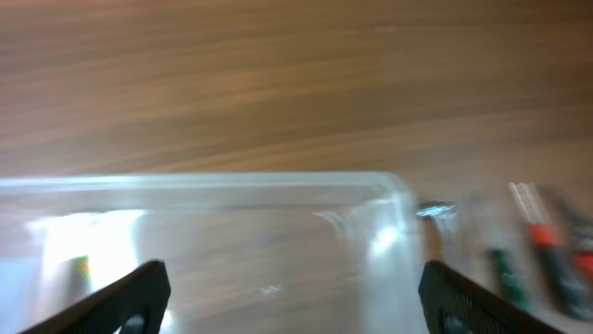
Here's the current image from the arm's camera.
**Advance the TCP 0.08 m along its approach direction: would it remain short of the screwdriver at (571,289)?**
yes

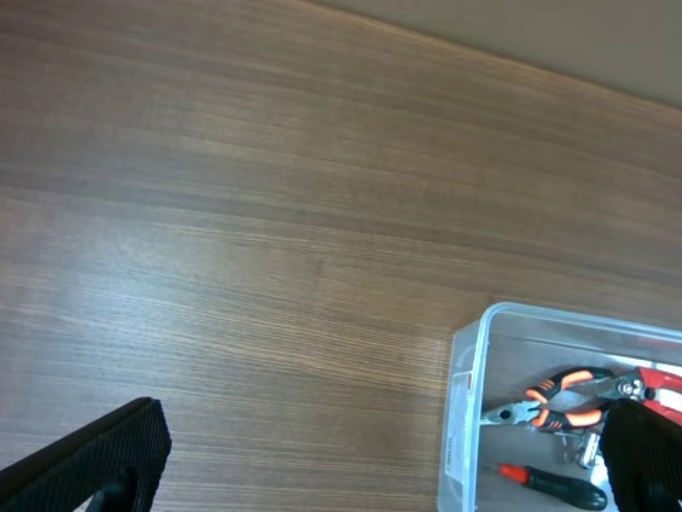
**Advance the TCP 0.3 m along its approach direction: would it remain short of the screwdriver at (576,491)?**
no

